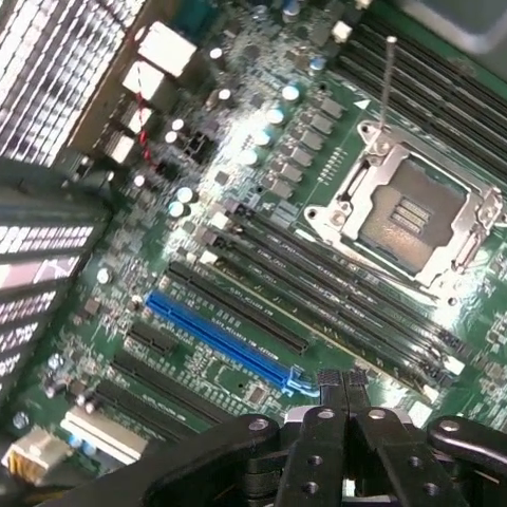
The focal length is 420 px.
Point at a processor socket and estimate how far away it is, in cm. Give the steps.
Location: (408, 213)
Endpoints: (348, 175), (473, 255)
Size in pixels = sqrt((473 - 348)^2 + (255 - 175)^2) = 148 px
True size ≈ 8.4 cm
Distance = focal length * true size / size in pixels = 420 * 8.4 / 148 = 23.8 cm
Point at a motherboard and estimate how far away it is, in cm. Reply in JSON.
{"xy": [293, 237], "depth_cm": 23.2}
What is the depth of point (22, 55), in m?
0.148
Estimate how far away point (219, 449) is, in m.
0.090
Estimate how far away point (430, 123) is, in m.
0.228
